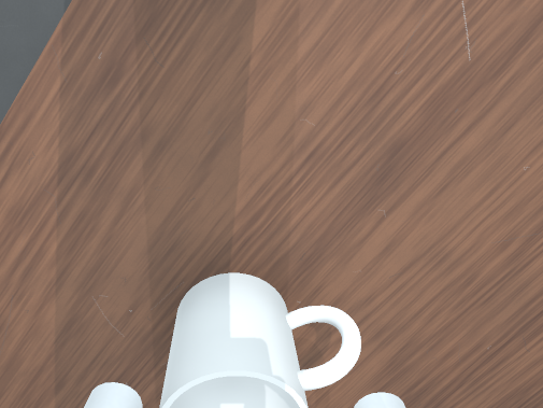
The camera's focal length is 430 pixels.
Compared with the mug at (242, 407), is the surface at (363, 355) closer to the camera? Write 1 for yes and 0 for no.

0

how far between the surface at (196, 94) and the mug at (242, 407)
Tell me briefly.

approx 184 millimeters

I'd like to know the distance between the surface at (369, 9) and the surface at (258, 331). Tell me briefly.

roughly 172 millimeters

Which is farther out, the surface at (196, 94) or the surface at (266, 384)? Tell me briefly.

It would be the surface at (266, 384).

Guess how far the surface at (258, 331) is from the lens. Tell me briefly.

Estimated at 219 millimeters.

